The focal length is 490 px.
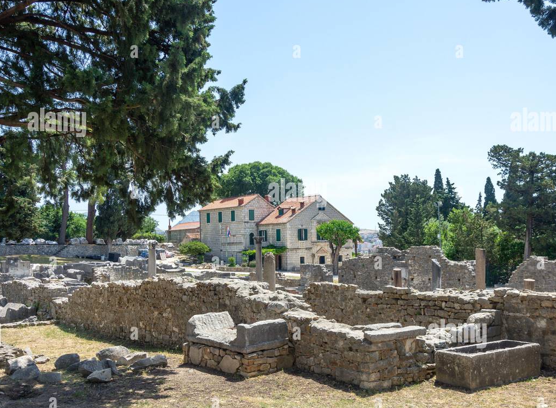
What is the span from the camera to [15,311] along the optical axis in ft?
62.8

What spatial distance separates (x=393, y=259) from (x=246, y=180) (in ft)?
147

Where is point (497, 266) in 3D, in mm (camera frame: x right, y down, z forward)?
(16343, 4687, 35972)

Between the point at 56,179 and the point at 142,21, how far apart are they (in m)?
4.31

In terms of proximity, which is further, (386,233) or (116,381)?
(386,233)

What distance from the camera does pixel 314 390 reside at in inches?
288

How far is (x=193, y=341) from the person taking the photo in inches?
381

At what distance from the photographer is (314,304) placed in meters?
13.4

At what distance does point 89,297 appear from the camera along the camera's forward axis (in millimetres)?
16460

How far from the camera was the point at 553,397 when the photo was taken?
6495 millimetres

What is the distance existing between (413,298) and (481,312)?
5.79 feet

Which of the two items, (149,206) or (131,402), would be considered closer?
(131,402)

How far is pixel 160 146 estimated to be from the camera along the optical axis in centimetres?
884

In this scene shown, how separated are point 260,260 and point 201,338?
41.9 ft

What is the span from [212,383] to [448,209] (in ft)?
199

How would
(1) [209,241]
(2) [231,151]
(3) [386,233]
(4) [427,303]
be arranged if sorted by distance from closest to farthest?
1. (4) [427,303]
2. (2) [231,151]
3. (3) [386,233]
4. (1) [209,241]

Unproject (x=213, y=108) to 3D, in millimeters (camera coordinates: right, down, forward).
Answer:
(-1214, -1792, 9386)

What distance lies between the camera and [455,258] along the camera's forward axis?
40.2 metres

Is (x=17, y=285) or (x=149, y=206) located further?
(x=17, y=285)

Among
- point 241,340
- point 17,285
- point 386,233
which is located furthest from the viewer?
point 386,233

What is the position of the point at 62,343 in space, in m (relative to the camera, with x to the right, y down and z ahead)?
(-6.08, 3.94, 14.07)

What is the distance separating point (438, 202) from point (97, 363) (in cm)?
4931

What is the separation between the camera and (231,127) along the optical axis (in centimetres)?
1781
